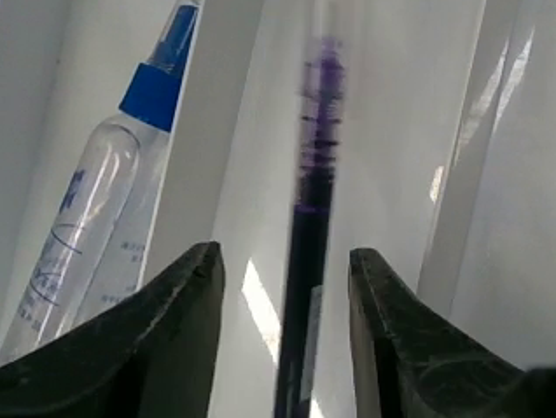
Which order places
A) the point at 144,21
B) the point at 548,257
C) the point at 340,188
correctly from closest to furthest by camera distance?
the point at 548,257, the point at 340,188, the point at 144,21

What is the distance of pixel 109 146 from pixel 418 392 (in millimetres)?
156

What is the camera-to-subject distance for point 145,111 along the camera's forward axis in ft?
0.68

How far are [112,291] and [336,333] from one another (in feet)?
0.23

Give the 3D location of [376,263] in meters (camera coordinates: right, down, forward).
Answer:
(0.019, 0.010, 0.132)

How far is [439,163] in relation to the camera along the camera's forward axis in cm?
19.2

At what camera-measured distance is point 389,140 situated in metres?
0.20

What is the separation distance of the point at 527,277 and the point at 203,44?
0.364ft

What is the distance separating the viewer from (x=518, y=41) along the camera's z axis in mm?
185

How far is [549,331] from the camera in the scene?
178mm

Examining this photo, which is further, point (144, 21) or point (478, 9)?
point (144, 21)

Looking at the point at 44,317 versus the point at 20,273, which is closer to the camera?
the point at 44,317

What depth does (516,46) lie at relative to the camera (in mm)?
185

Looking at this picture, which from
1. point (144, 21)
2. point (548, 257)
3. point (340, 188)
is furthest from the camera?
point (144, 21)

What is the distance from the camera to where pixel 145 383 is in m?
0.09

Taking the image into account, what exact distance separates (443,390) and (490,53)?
0.451 ft

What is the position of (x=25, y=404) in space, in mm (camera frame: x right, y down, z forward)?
(-24, 19, 66)

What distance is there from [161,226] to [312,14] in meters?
0.08

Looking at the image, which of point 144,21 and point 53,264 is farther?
point 144,21

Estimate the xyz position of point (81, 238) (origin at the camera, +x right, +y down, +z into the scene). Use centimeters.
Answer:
(-5.9, 0.9, 21.0)

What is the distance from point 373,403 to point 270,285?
0.363 feet

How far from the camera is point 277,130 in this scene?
21.5cm

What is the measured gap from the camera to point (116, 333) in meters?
0.10
